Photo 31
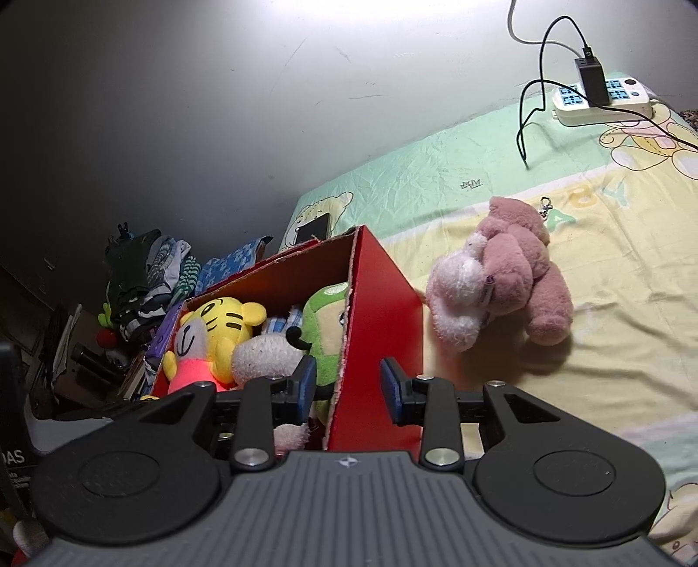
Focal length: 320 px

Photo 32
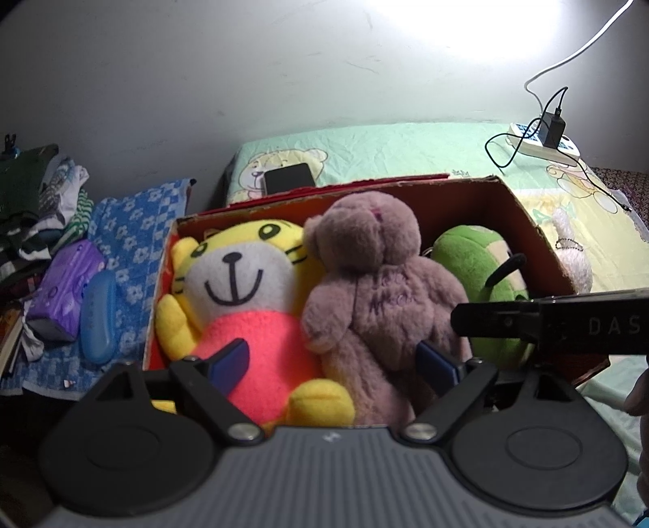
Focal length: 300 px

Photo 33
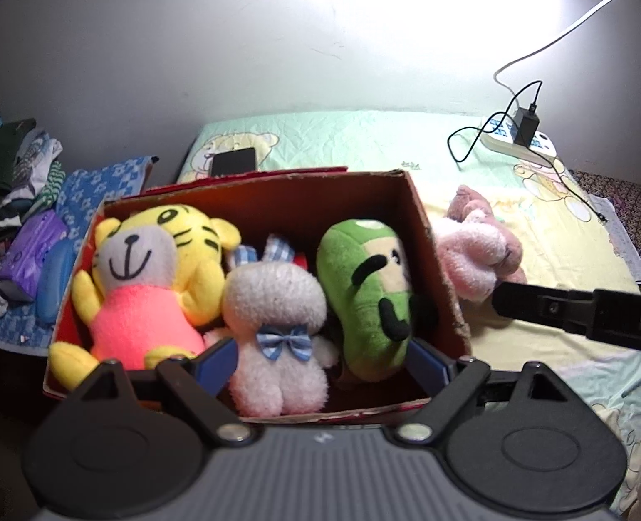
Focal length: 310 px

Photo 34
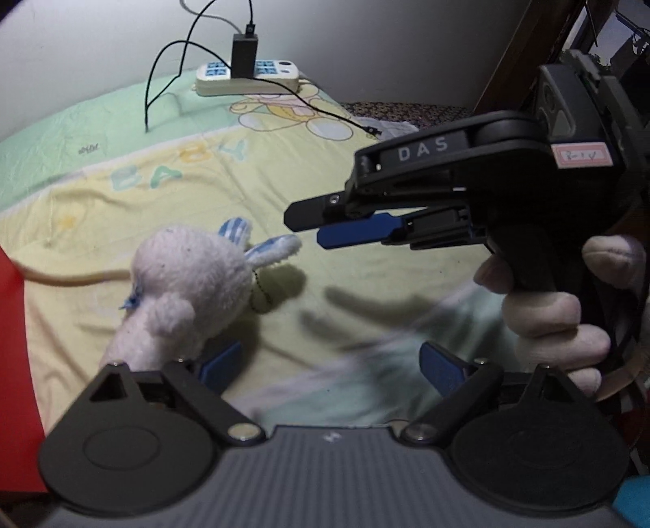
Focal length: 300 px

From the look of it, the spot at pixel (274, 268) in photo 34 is 24.0 cm from the camera.
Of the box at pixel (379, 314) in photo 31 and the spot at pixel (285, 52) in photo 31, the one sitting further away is the spot at pixel (285, 52) in photo 31.
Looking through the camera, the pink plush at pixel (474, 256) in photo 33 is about 24.9 cm away.
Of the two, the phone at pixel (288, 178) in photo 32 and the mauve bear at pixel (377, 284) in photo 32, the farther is the phone.
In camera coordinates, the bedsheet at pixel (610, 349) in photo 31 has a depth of 20.3 cm.
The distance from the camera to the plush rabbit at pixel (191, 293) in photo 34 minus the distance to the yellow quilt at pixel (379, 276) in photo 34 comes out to -12.0 cm.
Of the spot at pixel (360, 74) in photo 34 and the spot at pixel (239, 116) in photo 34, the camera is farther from the spot at pixel (360, 74) in photo 34.
